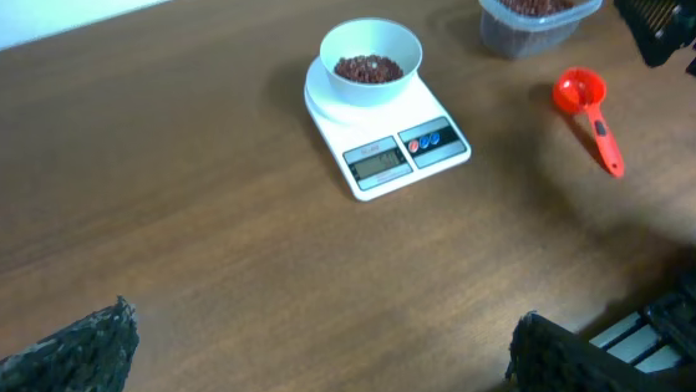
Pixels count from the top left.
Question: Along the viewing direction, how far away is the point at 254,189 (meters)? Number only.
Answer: 0.471

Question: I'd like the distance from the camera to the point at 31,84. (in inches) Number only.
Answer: 22.0

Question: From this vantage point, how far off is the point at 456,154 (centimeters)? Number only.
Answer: 48.2

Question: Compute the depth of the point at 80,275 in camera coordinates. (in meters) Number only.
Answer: 0.411

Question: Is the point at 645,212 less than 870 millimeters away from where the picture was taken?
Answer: Yes.

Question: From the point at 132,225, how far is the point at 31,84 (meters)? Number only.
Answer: 0.313

